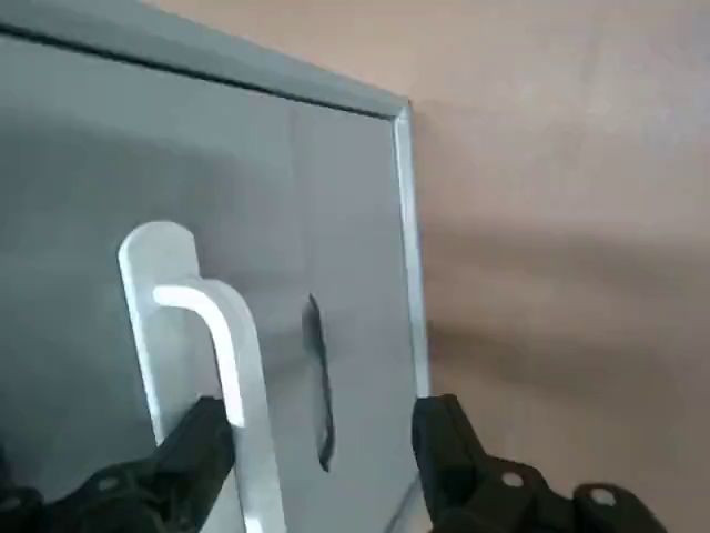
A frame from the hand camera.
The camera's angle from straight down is 30°.
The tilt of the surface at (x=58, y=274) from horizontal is 90°.
